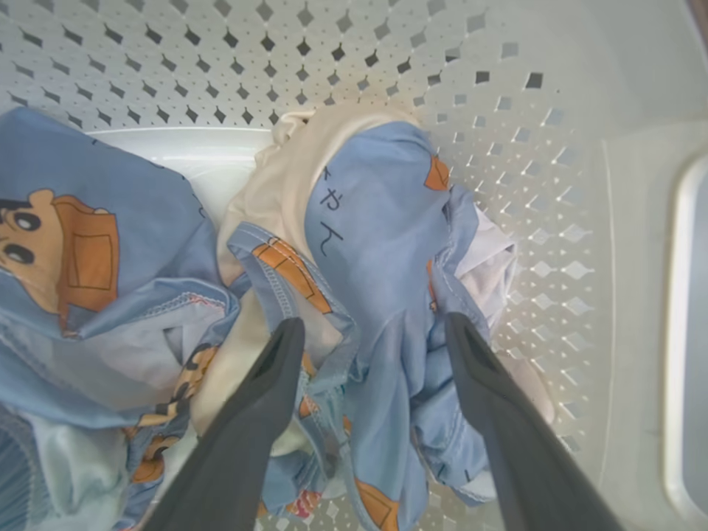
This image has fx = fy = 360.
(1) How far off is the clothes located at x=382, y=222 from the surface at x=7, y=422?
Solution: 11.3 centimeters
(2) In this picture, how far from the camera is the clothes located at x=382, y=222?
Solution: 12.0 centimeters
(3) Could you estimate how much farther the surface at x=162, y=96 is from the camera than the surface at x=616, y=337?
Solution: 3.3 centimeters
(4) Estimate the depth separation of the surface at x=211, y=257 relative to the surface at x=88, y=370.
Solution: 4.9 centimeters
(5) I'd like to know which is nearer the camera: the surface at x=7, y=422 or the surface at x=566, y=426.
Solution: The surface at x=7, y=422
(6) Guess how far the surface at x=645, y=327 is from the lens.
Solution: 9.9 centimeters
